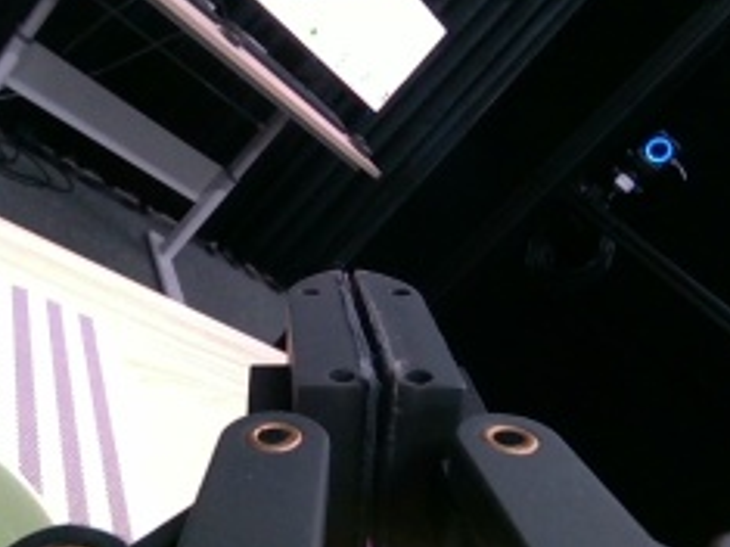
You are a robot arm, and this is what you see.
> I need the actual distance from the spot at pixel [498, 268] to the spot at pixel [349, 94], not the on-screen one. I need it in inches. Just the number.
34.6
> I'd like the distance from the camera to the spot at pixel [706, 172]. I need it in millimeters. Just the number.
1598
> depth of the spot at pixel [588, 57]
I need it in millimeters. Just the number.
1632
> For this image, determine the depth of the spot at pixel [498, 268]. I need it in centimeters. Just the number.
181.2
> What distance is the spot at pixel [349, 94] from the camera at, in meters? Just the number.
2.318
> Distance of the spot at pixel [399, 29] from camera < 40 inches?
No
